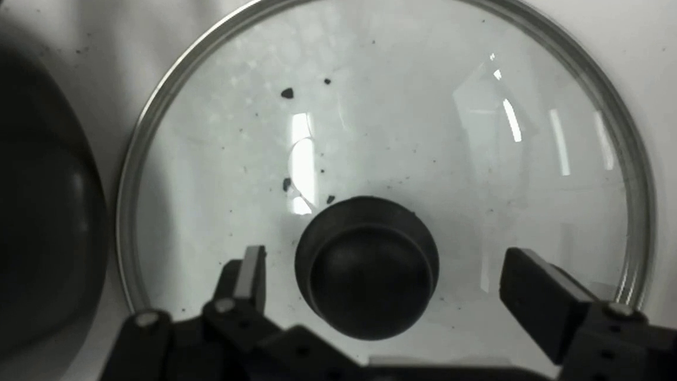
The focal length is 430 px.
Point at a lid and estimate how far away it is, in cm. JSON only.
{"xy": [432, 108], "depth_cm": 20.0}
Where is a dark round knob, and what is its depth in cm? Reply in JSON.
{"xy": [366, 255], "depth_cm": 16.0}
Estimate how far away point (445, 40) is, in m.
0.19
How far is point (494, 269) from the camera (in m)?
0.21
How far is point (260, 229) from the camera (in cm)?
22.3
